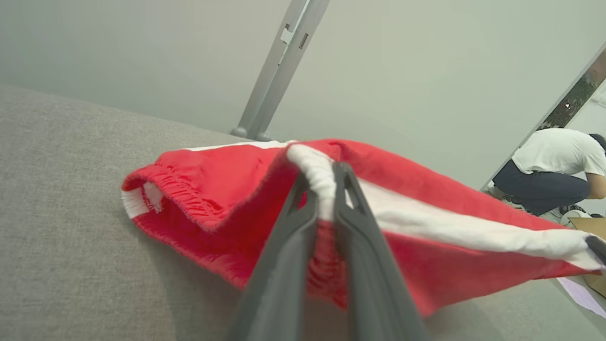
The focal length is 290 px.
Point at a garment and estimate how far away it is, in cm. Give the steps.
Location: (560, 151)
Endpoints: (559, 172), (560, 128)
Size in pixels = √((560 - 559)² + (172 - 128)²) = 44 px
Physical size ≈ 32.4 cm
Depth = focal length × physical size / size in pixels = 290 × 32.4 / 44 = 213.5 cm
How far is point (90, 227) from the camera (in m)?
0.186
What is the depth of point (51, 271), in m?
0.154
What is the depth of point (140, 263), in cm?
18.2
